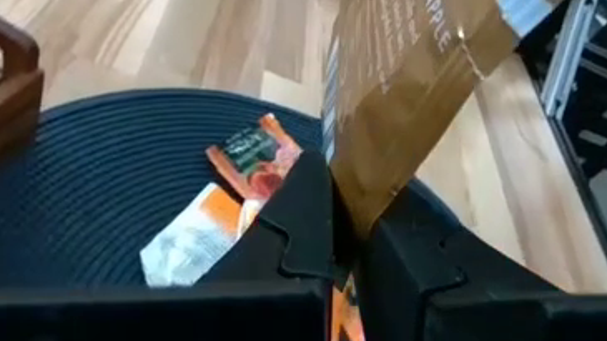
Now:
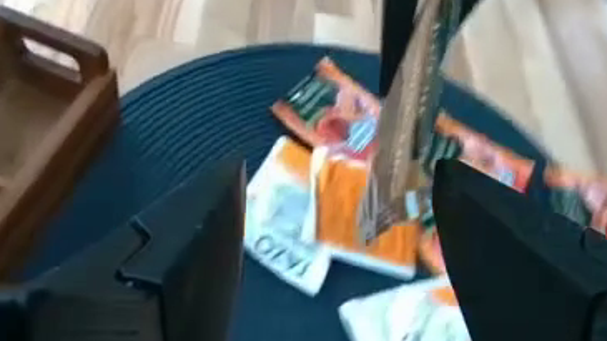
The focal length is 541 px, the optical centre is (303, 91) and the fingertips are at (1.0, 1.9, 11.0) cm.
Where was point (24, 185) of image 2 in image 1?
out of view
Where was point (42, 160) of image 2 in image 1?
out of view
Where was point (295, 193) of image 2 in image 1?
[218, 244]
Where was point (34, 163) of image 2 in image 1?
out of view
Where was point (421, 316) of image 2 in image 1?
out of view
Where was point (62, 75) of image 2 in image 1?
out of view
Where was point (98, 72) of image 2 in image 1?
[24, 69]
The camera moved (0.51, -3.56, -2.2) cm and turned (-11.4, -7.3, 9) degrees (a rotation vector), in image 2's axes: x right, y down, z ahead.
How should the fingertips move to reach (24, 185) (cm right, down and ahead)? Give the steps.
In image 1: out of view, so can't triangulate
Depth by eye ≈ 25.2 cm
Right of the camera = (x - centre x) * depth / focal length = (24 - 303) * 25.2 / 541 = -13.0 cm
Down from the camera = (y - centre y) * depth / focal length = (185 - 91) * 25.2 / 541 = 4.4 cm
Offset = (right, down, depth) - fingertips = (-13.0, 4.4, 25.2) - (1.0, 1.9, 11.0) = (-14.0, 2.5, 14.2) cm
Between the fingers? no
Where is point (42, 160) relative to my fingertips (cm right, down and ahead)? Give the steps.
In image 1: out of view, so can't triangulate
Depth by eye ≈ 26.2 cm
Right of the camera = (x - centre x) * depth / focal length = (42 - 303) * 26.2 / 541 = -12.6 cm
Down from the camera = (y - centre y) * depth / focal length = (160 - 91) * 26.2 / 541 = 3.3 cm
Offset = (right, down, depth) - fingertips = (-12.6, 3.3, 26.2) - (1.0, 1.9, 11.0) = (-13.6, 1.4, 15.2) cm
Between the fingers? no
